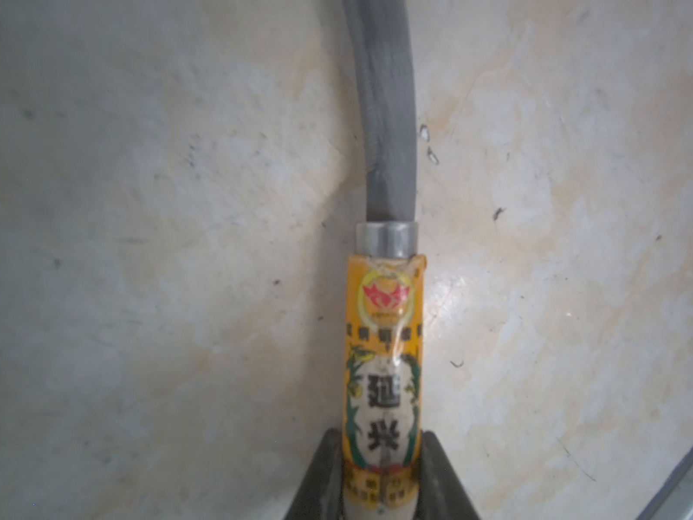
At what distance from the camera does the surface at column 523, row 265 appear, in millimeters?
About 102 mm.
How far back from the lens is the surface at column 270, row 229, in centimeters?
Maybe 8.3 cm.
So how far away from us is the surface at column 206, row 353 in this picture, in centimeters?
The surface at column 206, row 353 sits about 8.2 cm away.
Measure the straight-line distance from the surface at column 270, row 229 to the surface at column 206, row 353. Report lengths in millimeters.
Just about 36 mm.
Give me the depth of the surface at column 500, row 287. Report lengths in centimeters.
Somewhere near 10.1 cm.
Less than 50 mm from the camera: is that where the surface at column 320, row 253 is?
no
